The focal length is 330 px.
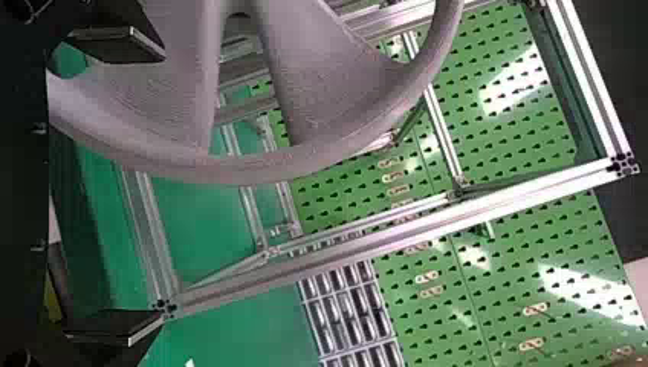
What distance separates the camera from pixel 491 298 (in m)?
1.076

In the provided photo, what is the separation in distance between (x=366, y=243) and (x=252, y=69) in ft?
0.678

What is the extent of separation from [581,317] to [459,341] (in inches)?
15.91

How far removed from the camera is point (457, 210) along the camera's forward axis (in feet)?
0.927

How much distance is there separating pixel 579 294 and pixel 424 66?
124.6cm

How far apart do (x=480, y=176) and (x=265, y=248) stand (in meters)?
0.797

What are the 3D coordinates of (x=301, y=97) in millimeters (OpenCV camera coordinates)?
(-14, -54, 199)

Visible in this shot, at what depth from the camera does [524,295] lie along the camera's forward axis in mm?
1073

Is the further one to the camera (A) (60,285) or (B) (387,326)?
(A) (60,285)

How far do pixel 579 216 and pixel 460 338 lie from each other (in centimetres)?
56.7

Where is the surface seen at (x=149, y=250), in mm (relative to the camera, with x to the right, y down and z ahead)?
(-158, 57, 294)

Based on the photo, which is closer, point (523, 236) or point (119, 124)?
point (119, 124)

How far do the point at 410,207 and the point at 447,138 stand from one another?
0.519 ft

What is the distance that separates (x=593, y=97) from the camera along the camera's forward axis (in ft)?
0.926

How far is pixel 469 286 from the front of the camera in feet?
3.551

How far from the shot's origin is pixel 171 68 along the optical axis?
0.632 ft

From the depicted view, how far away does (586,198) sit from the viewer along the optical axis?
3.572 feet

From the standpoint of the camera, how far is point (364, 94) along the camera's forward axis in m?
0.201

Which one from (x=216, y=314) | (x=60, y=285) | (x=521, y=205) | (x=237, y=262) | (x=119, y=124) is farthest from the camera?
(x=60, y=285)

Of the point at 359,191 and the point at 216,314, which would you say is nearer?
the point at 216,314

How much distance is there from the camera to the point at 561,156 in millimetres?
1102

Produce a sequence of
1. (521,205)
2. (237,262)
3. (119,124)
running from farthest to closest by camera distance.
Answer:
(237,262)
(521,205)
(119,124)

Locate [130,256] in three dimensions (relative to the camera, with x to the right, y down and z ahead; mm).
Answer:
(-171, 61, 287)
